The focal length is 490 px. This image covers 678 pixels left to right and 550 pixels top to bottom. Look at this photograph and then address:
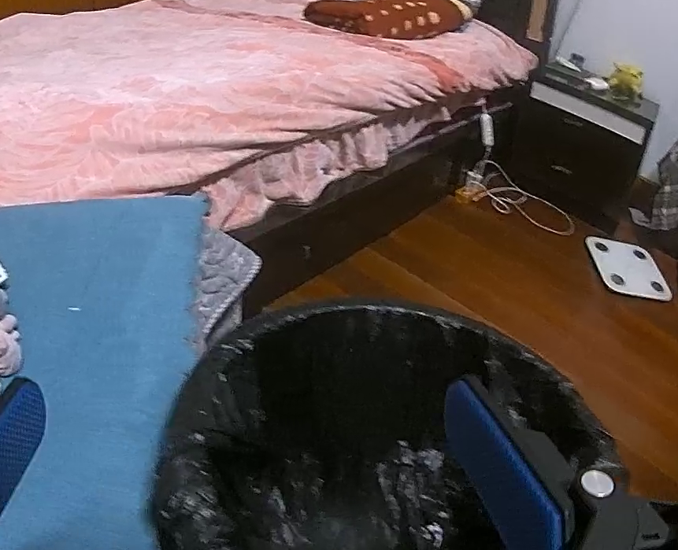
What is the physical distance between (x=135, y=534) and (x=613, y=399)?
1.120 metres

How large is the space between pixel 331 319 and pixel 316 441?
122mm

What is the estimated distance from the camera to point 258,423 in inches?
14.35

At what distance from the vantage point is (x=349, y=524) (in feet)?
1.427

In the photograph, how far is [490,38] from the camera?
1.675m

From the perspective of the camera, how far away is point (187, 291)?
1.479ft

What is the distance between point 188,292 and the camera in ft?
1.483

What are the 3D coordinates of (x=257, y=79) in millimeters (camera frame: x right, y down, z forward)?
(-158, -406, 932)

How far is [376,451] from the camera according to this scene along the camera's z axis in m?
0.460

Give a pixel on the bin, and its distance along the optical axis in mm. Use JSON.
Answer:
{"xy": [368, 442], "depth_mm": 459}

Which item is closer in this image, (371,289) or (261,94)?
(261,94)

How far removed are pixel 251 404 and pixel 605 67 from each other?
6.448ft

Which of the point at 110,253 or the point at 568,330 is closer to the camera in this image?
the point at 110,253

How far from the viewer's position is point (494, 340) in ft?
1.436

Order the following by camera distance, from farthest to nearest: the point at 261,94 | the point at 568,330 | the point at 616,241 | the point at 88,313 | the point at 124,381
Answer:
the point at 616,241, the point at 568,330, the point at 261,94, the point at 88,313, the point at 124,381

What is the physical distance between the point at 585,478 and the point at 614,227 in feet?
5.971

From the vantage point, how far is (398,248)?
1.401m

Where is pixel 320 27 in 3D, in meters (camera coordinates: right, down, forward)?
(-0.037, -0.856, 1.521)
